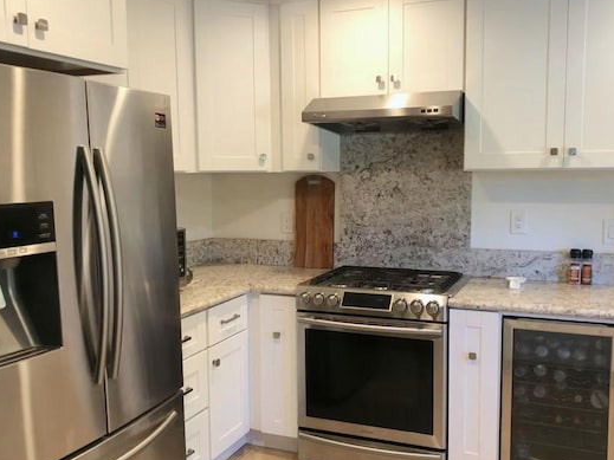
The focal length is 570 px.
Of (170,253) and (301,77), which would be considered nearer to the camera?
(170,253)

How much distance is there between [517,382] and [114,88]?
6.66ft

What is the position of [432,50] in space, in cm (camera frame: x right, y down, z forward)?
(62, -89, 282)

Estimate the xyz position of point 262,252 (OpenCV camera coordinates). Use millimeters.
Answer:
(-285, 143, 3622)

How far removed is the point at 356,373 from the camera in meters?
2.75

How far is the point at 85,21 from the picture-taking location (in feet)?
6.64

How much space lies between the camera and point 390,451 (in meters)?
2.70

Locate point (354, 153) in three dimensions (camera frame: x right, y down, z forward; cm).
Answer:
(27, -44, 331)

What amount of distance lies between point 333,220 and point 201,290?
3.14ft

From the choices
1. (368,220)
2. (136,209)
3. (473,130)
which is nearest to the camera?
(136,209)

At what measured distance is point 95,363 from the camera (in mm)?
1728

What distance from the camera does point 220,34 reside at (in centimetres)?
306

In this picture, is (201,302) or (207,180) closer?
(201,302)

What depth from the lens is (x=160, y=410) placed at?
2072mm

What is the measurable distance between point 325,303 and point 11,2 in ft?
5.74

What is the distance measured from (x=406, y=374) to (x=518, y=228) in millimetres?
997

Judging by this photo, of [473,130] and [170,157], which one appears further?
[473,130]

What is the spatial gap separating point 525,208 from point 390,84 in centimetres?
95

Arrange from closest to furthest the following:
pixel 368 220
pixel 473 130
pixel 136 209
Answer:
pixel 136 209 < pixel 473 130 < pixel 368 220

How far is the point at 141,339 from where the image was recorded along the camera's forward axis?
194cm

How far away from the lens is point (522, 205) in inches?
117

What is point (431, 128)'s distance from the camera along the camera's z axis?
3.03m

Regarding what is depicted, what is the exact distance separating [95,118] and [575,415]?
88.1 inches
